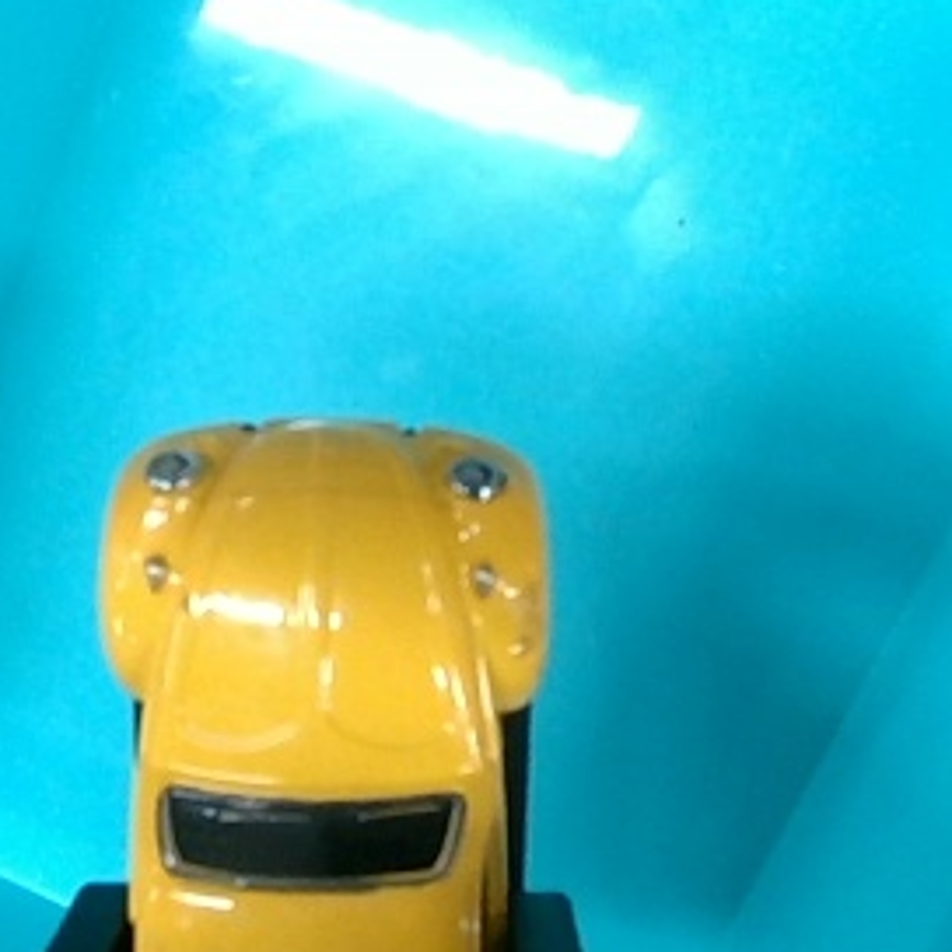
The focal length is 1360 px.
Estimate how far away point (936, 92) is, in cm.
28.4
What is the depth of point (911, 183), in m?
0.288
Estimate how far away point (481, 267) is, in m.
0.304
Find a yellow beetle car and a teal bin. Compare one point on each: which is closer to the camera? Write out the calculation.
Yellow beetle car: at (320, 589), depth ≈ 13.5 cm
Teal bin: at (897, 103), depth ≈ 28.5 cm
Depths: 13.5 < 28.5
Answer: yellow beetle car
